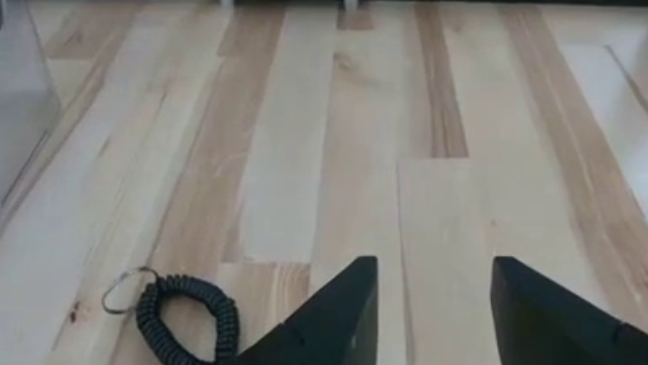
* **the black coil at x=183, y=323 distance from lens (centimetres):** 23.8
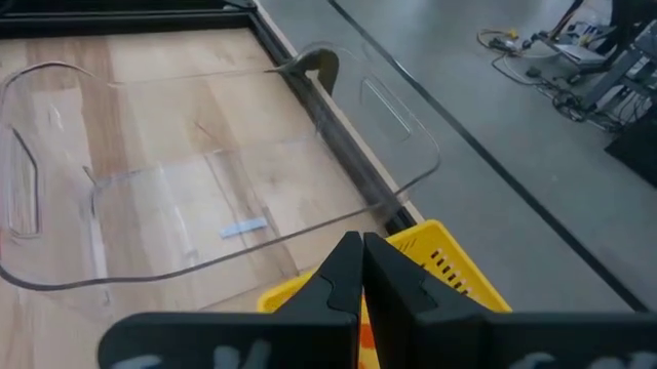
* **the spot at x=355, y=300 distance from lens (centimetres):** 6.3
